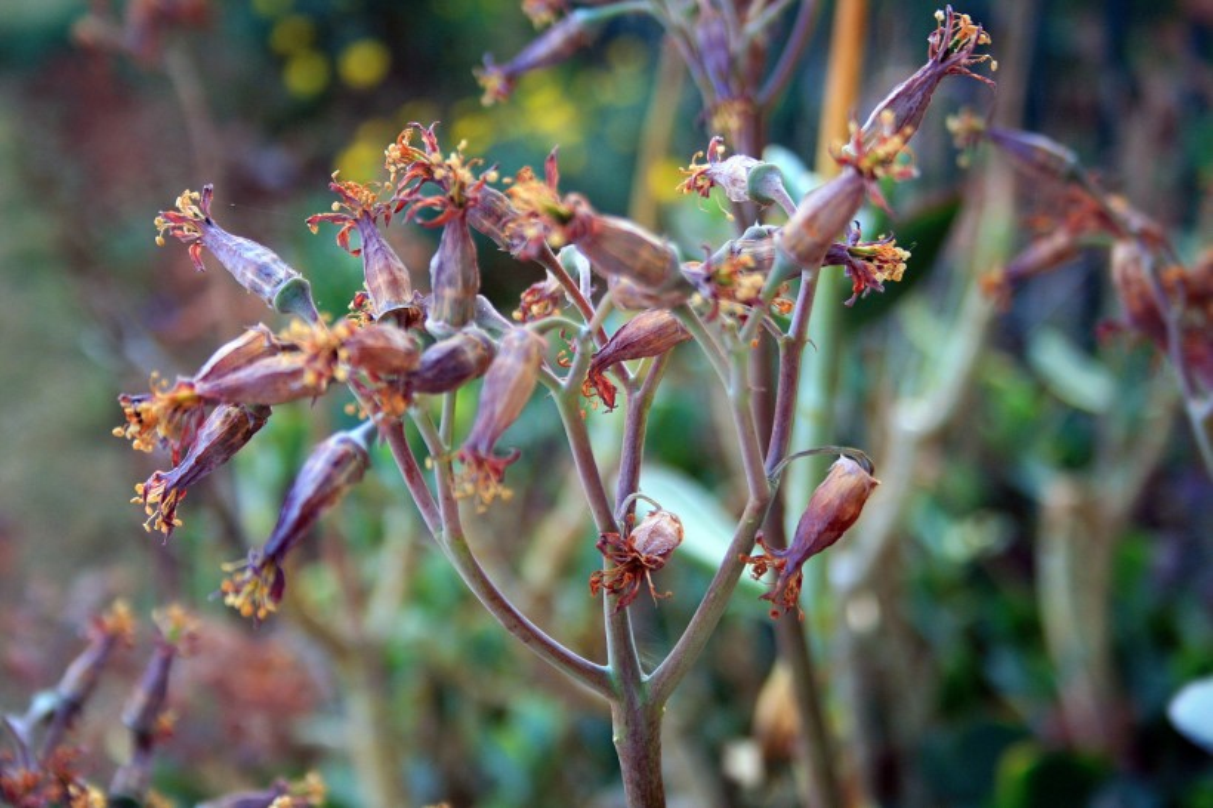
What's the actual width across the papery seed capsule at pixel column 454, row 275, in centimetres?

Maybe 0.7 centimetres.

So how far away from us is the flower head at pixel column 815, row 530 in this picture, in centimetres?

Its depth is about 25.6 centimetres.

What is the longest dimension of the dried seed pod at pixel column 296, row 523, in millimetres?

I'd say 32 millimetres.

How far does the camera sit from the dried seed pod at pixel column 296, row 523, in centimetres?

Roughly 24.6 centimetres.

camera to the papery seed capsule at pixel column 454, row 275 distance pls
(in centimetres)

The papery seed capsule at pixel column 454, row 275 sits about 24.5 centimetres away.

